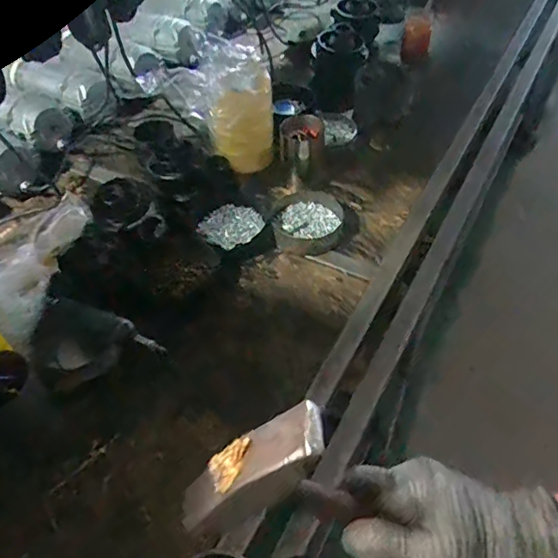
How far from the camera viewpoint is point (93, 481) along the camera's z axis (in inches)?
28.71

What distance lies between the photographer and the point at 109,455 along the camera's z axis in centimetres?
74.2

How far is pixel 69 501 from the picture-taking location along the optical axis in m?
0.72

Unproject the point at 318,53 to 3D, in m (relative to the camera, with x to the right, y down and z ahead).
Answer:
(0.108, -0.607, 1.388)

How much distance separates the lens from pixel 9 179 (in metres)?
1.11

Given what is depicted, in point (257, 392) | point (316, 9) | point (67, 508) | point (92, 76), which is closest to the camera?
point (67, 508)

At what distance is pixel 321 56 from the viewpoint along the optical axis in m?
1.42

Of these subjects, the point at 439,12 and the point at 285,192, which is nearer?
the point at 285,192

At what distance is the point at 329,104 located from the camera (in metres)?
1.46

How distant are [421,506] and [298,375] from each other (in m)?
0.50

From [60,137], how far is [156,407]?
2.400ft

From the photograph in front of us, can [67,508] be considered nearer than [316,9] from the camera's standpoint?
Yes

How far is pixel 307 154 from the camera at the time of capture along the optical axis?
3.439 feet

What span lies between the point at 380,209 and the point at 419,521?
802mm

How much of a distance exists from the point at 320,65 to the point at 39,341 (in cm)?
104.5

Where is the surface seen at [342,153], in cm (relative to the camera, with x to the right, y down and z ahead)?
(13.5, -26.8, 110.0)

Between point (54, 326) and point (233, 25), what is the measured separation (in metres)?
1.13

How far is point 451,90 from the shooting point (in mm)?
1465

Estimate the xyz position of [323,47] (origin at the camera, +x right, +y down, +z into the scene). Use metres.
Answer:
(0.115, -0.601, 1.339)

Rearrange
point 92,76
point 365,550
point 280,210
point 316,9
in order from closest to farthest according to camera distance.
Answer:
point 365,550 < point 280,210 < point 92,76 < point 316,9

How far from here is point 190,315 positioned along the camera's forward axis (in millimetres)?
877

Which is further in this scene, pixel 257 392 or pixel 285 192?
pixel 285 192

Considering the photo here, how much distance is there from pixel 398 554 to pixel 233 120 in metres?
0.91
